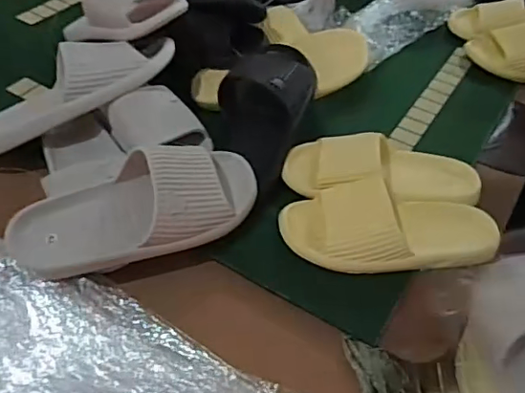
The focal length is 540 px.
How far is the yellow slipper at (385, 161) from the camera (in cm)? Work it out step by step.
Edge pixels: (282, 167), (478, 174)
True size across the view ≈ 25.6 cm
Size in pixels = √((478 - 282)² + (174 - 167)²) = 196 px
Depth = focal length × true size / size in pixels = 540 × 25.6 / 196 = 70.5 cm
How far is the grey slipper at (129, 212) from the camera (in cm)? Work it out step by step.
Edge pixels: (4, 244), (255, 176)
True size across the view ≈ 28.4 cm
Size in pixels = √((255 - 4)² + (244 - 176)²) = 260 px
Depth = focal length × true size / size in pixels = 540 × 28.4 / 260 = 59.0 cm
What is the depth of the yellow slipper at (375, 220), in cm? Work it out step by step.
Edge pixels: (279, 233), (492, 218)
True size across the view ≈ 25.0 cm
Size in pixels = √((492 - 279)² + (233 - 218)²) = 214 px
Depth = focal length × true size / size in pixels = 540 × 25.0 / 214 = 63.1 cm
